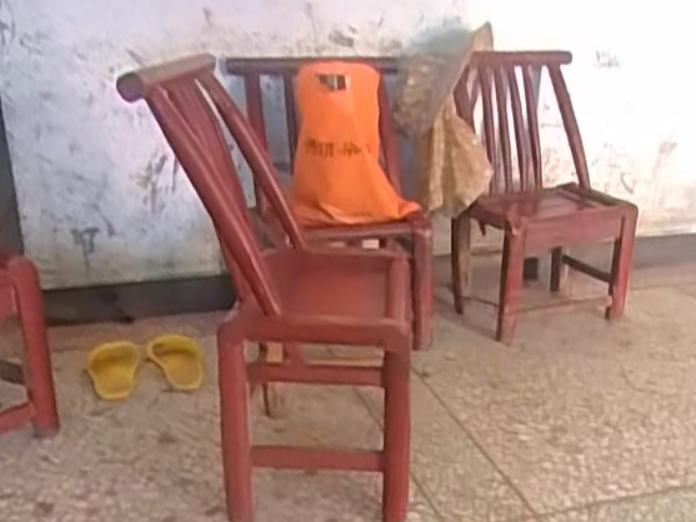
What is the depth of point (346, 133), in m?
1.673
